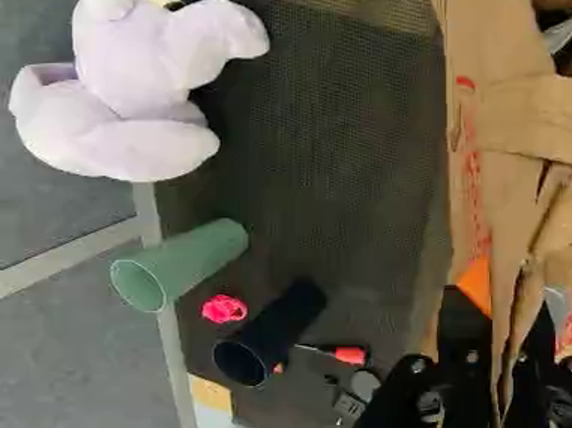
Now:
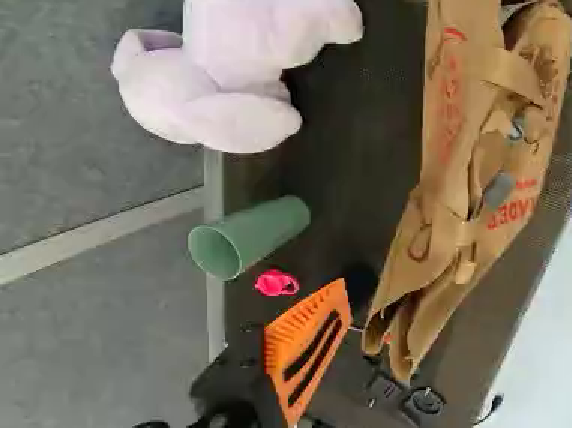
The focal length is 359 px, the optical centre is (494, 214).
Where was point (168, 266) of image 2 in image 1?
[110, 301]
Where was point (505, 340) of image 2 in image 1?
hidden
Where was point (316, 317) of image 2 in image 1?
moved
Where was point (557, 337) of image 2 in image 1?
hidden
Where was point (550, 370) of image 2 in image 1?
hidden
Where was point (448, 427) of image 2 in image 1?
out of view
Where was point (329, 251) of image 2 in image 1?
[270, 273]
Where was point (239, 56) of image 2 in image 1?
[134, 82]
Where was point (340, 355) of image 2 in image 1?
[301, 375]
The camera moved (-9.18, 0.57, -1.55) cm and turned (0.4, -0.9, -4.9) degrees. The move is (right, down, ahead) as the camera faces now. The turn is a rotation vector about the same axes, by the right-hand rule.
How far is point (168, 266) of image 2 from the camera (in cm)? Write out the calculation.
Same point in image 1: (110, 301)
Lens distortion: too large to triangulate
Depth by eye: about 65.4 cm
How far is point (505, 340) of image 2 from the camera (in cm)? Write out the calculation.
Same point in image 1: hidden, so can't triangulate
Depth by eye: about 67.6 cm
